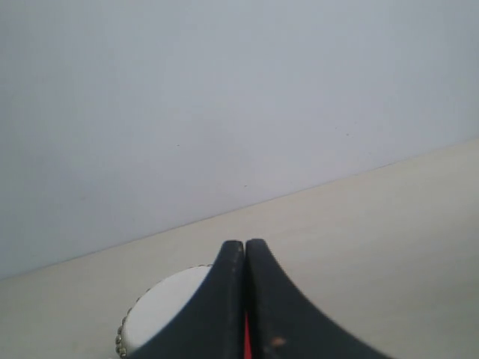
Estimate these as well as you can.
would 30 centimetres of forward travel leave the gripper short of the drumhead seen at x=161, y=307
nope
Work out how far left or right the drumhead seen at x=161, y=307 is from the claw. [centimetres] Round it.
left: 7
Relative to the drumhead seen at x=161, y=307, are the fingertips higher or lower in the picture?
higher
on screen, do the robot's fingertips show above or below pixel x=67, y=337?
above
